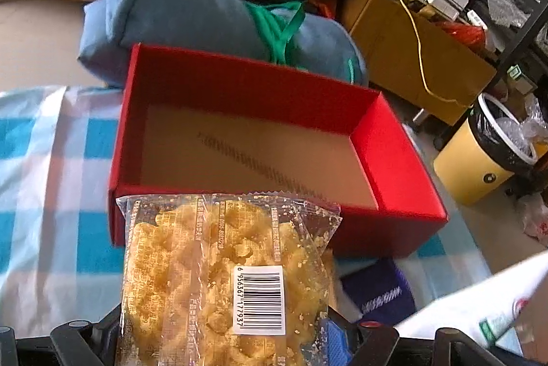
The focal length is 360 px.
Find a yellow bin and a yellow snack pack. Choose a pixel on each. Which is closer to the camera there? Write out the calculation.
Yellow bin: at (469, 174), depth: about 86.4 cm
Yellow snack pack: at (227, 277), depth: about 12.0 cm
Depths: 12.0 < 86.4
Closer: yellow snack pack
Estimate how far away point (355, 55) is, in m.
0.456
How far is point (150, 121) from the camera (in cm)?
34.5
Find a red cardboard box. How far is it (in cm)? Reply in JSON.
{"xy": [205, 122], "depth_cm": 36.4}
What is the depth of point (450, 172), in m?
0.927
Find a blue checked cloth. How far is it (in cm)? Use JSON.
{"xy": [8, 238], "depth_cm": 24.3}
